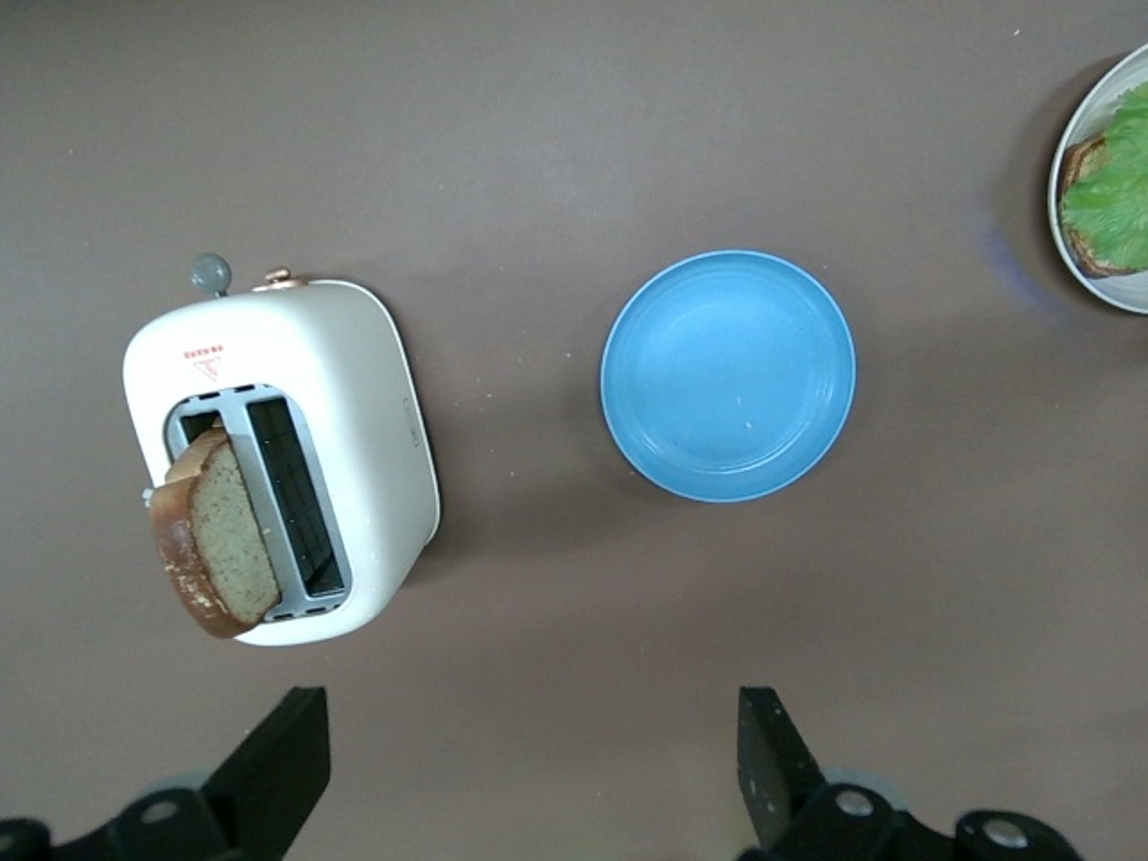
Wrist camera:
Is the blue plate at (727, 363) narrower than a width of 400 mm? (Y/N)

Y

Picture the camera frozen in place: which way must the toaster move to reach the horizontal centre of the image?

right

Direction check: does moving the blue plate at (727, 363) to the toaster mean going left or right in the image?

left

